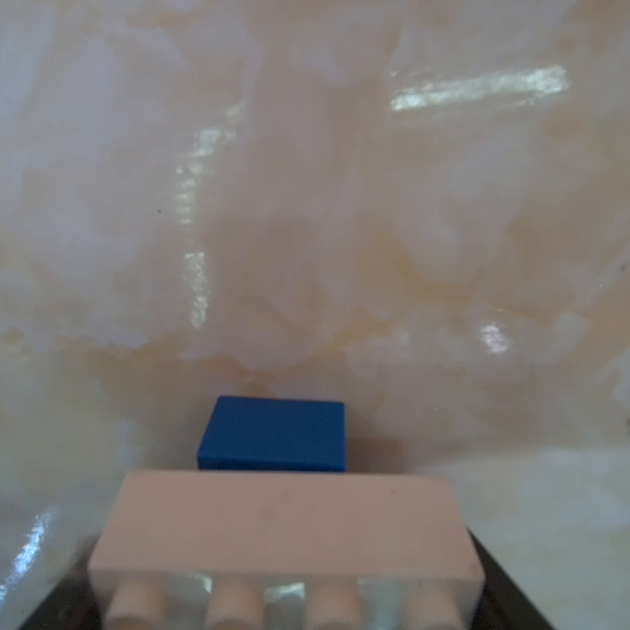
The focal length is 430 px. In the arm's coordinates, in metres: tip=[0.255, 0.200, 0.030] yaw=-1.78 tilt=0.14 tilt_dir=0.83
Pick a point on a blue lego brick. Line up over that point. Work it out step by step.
Blue lego brick: at (261, 435)
Where the gripper would land: (286, 470)
Offset right in the image ≈ -0.005 m
Offset up in the image ≈ 0.022 m
Image right, in the arm's axes = (cos(yaw), sin(yaw)) = (cos(-1.78), sin(-1.78)) = (-0.208, -0.978)
Image up, in the arm's axes = (-sin(yaw), cos(yaw)) = (0.978, -0.208)
Move = offset right * image right + offset up * image up = -0.005 * (-0.208, -0.978) + 0.022 * (0.978, -0.208) = (0.023, 0.000) m
New position = tip + move = (0.255, 0.200) + (0.023, 0.000) = (0.278, 0.200) m
Distance to move = sqrt(0.023^2 + 0.000^2) = 0.023 m
Lined up already (within 0.02 m)? 0.023 >= 0.02, so no
